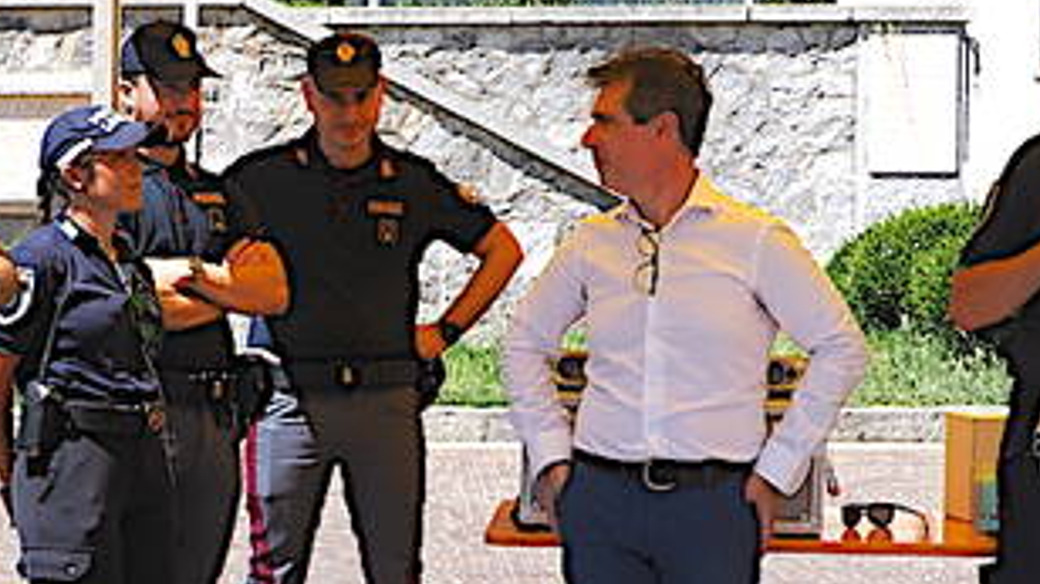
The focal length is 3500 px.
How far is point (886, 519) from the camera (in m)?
9.84
